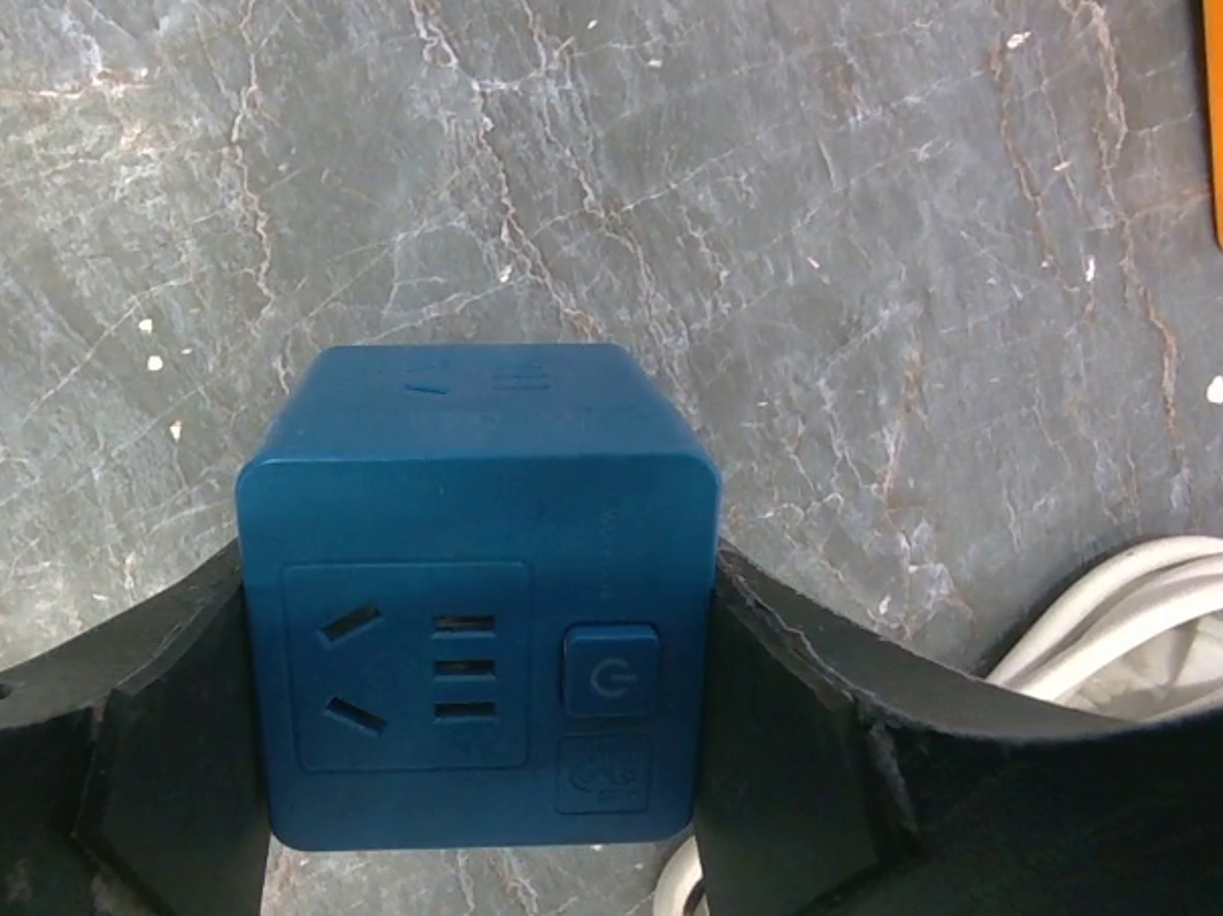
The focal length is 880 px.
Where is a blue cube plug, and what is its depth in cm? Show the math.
Location: (476, 490)
Opposite edges: (247, 597), (708, 597)
Size in pixels = 708 - 247 = 461 px
Real size ≈ 5.7 cm
Distance = focal length · real size / size in pixels = 880 · 5.7 / 461 = 10.9 cm
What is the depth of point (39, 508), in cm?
16.8
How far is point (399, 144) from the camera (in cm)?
17.5
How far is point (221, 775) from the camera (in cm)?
9.8
